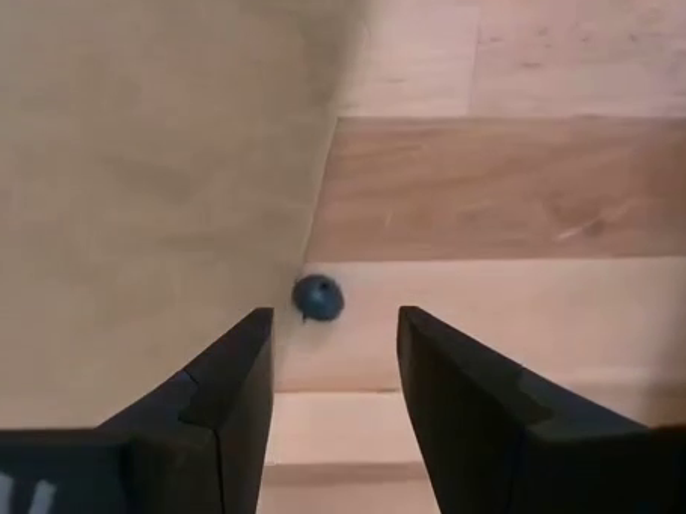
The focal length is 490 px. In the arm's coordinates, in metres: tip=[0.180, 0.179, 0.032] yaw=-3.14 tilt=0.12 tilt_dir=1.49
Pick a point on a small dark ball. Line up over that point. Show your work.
Small dark ball: at (318, 296)
Going straight down, the gripper lands at: (332, 236)
Gap right in the picture: about -0.004 m
Gap up in the picture: about -0.015 m
Picture right, in the arm's axes = (cos(yaw), sin(yaw)) = (cos(-3.14), sin(-3.14)) = (-1.000, -0.002)
Picture up, in the arm's axes = (-sin(yaw), cos(yaw)) = (0.002, -1.000)
Move = gap right * picture right + gap up * picture up = -0.004 * (-1.000, -0.002) + (-0.015) * (0.002, -1.000) = (0.004, 0.015) m
New position = tip + move = (0.180, 0.179) + (0.004, 0.015) = (0.184, 0.194) m
Distance to move = sqrt(0.004^2 + 0.015^2) = 0.016 m
Lined up to begin with (within 0.02 m)? 0.016 < 0.02, so yes
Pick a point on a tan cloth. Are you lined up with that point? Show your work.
Tan cloth: at (113, 94)
Going straight down, the gripper lands at: (332, 236)
Gap right in the picture: about -0.059 m
Gap up in the picture: about 0.042 m
Picture right, in the arm's axes = (cos(yaw), sin(yaw)) = (cos(-3.14), sin(-3.14)) = (-1.000, -0.002)
Picture up, in the arm's axes = (-sin(yaw), cos(yaw)) = (0.002, -1.000)
Move = gap right * picture right + gap up * picture up = -0.059 * (-1.000, -0.002) + 0.042 * (0.002, -1.000) = (0.059, -0.042) m
New position = tip + move = (0.180, 0.179) + (0.059, -0.042) = (0.239, 0.137) m
Distance to move = sqrt(0.059^2 + (-0.042)^2) = 0.072 m
Lined up (within 0.02 m)? 0.072 >= 0.02, so no
